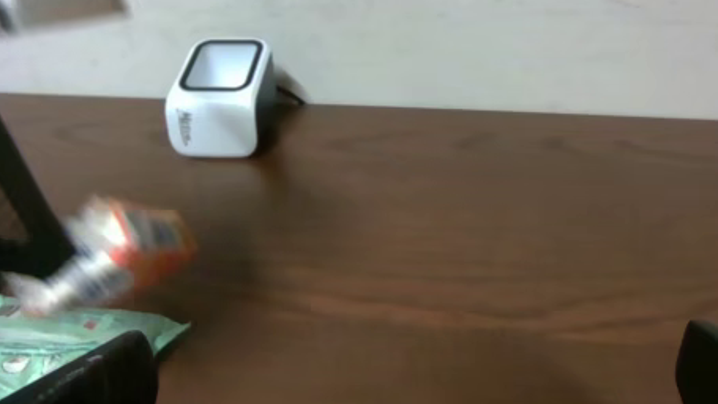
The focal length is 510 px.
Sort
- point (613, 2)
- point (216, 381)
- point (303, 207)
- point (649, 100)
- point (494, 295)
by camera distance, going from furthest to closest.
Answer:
point (649, 100)
point (613, 2)
point (303, 207)
point (494, 295)
point (216, 381)

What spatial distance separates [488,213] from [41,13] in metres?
0.323

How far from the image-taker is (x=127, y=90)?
67.4cm

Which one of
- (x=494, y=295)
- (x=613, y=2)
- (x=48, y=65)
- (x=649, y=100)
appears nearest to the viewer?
(x=494, y=295)

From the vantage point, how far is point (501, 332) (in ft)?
1.009

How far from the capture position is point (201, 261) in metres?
0.385

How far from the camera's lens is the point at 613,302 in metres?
0.320

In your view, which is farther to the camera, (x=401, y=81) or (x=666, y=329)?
(x=401, y=81)

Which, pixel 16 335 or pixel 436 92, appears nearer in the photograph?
pixel 16 335

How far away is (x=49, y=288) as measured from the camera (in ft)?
0.735

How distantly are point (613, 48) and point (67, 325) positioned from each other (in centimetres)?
54.4

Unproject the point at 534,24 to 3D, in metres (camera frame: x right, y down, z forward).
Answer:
(0.189, -0.191, 0.530)

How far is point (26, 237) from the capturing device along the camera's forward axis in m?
0.205

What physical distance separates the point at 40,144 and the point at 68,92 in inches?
6.01

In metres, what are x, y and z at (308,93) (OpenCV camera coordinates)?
(-0.059, -0.131, 0.627)

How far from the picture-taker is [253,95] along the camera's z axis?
492 mm

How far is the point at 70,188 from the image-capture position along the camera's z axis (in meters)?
0.487

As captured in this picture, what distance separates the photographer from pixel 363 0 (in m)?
0.554

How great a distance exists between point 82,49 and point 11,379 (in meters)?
0.500

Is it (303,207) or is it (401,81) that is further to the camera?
(401,81)

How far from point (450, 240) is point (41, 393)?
0.332m

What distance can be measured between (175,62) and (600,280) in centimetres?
53.7

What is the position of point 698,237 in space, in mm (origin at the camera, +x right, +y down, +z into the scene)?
(260, 27, 369)
